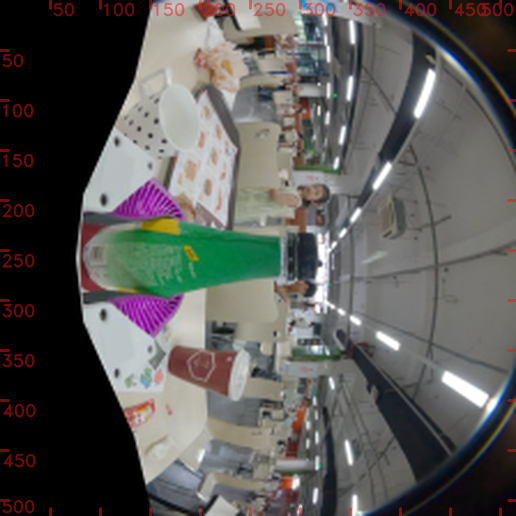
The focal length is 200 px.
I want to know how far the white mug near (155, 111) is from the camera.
Maybe 0.13 m.

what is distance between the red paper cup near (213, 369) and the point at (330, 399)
Approximately 7.88 m.

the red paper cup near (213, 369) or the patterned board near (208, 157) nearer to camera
The red paper cup is the nearer one.

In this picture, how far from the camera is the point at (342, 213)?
7.30 m, roughly.

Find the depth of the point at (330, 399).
It's about 5.70 m away.

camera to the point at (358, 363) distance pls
The point at (358, 363) sits about 4.82 m away.

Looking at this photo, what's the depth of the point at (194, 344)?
It's 0.37 m away.

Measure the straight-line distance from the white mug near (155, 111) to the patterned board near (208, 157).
It's about 0.28 m.

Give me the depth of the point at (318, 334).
It's about 7.05 m away.

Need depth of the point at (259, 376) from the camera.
Maybe 2.12 m.

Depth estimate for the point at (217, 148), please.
Approximately 0.44 m.

